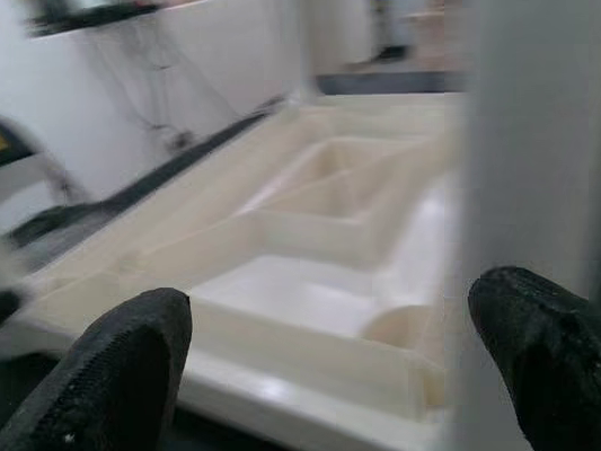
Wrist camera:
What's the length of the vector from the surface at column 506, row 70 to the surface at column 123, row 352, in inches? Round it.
Around 3 in
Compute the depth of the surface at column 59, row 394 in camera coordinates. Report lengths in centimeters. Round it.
Around 6 cm
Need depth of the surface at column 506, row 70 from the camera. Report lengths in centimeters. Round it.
Around 9 cm
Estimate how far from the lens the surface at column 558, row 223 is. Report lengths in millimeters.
Around 101 mm
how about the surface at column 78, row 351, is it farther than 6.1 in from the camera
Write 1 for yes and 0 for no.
0
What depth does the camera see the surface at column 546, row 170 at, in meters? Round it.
Around 0.10 m
